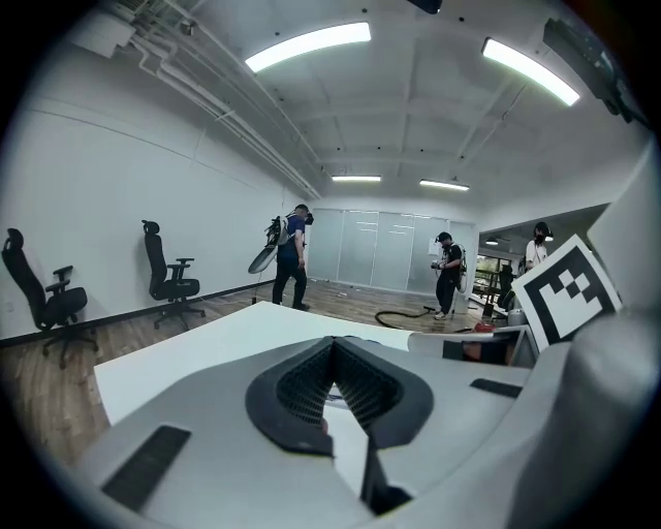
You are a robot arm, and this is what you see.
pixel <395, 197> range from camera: 419.7cm
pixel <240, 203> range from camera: 249.0cm
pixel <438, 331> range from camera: 188.4cm
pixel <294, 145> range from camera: 291.9cm
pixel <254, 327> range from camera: 41.7cm
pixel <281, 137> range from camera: 277.6cm
